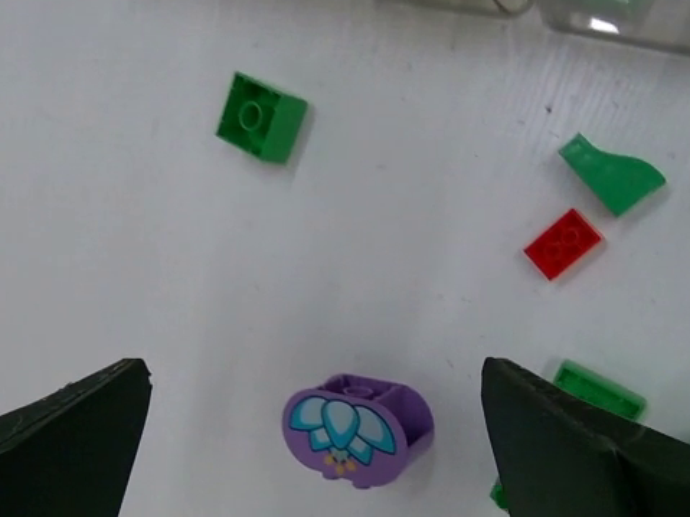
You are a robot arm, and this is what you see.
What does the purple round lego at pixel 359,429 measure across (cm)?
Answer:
7 centimeters
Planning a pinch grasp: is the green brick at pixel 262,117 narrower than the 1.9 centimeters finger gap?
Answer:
no
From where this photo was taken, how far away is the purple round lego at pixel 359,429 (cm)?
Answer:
24 centimeters
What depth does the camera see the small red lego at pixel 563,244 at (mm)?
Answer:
210 millimeters
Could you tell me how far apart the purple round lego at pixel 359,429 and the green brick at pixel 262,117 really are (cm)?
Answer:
15 centimeters
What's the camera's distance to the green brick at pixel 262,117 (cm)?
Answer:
26 centimeters
